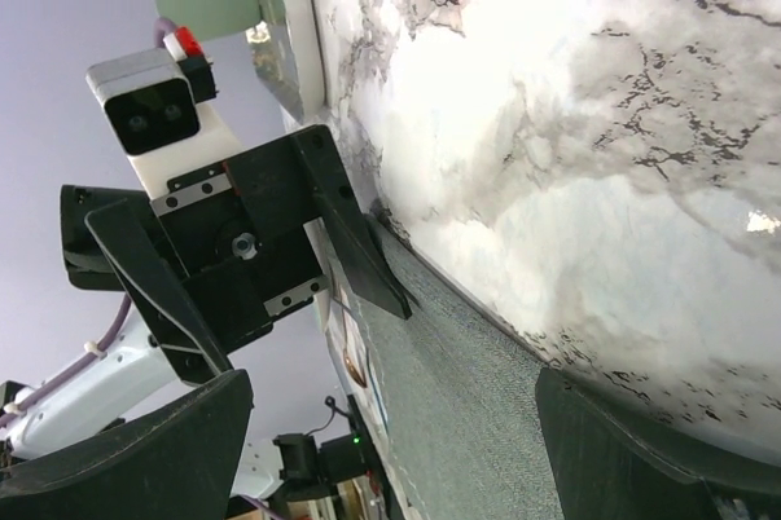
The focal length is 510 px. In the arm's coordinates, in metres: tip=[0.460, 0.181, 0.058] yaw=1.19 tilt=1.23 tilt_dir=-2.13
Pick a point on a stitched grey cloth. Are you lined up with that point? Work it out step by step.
Stitched grey cloth: pixel (457, 380)
Spot straight below the gripper: (527, 343)
Error right in the image ~ -0.047 m
Error up in the image ~ -0.065 m
Image right, in the arm's axes = (cos(yaw), sin(yaw)) = (cos(1.19), sin(1.19)) = (0.372, 0.928)
Image up, in the arm's axes = (-sin(yaw), cos(yaw)) = (-0.928, 0.372)
Move = error right * image right + error up * image up = -0.047 * (0.372, 0.928) + (-0.065) * (-0.928, 0.372) = (0.043, -0.068) m
Goal = tip + move = (0.460, 0.181) + (0.043, -0.068) = (0.503, 0.113) m
Distance to move = sqrt(0.043**2 + (-0.068)**2) = 0.080 m
Lined up (within 0.02 m)? 0.080 >= 0.02, so no
